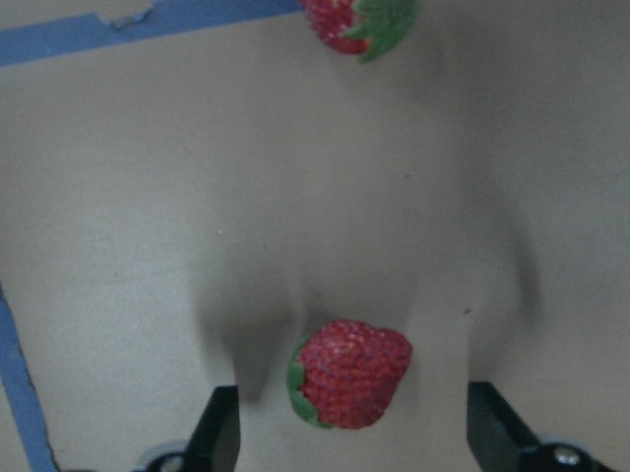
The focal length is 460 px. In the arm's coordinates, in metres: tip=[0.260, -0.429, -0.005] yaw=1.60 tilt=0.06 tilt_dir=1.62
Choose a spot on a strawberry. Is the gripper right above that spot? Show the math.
Strawberry: at (346, 369)
Going straight down, the gripper lands at: (351, 401)
Offset right in the image ≈ -0.004 m
Offset up in the image ≈ 0.024 m
Image right, in the arm's axes = (cos(yaw), sin(yaw)) = (cos(1.60), sin(1.60)) = (-0.029, 1.000)
Image up, in the arm's axes = (-sin(yaw), cos(yaw)) = (-1.000, -0.029)
Move = offset right × image right + offset up × image up = -0.004 × (-0.029, 1.000) + 0.024 × (-1.000, -0.029) = (-0.024, -0.005) m
Target = tip + move = (0.260, -0.429) + (-0.024, -0.005) = (0.236, -0.434) m
Distance to move = √((-0.024)² + (-0.005)²) = 0.025 m
Lined up (within 0.02 m)? 0.025 ≥ 0.02, so no
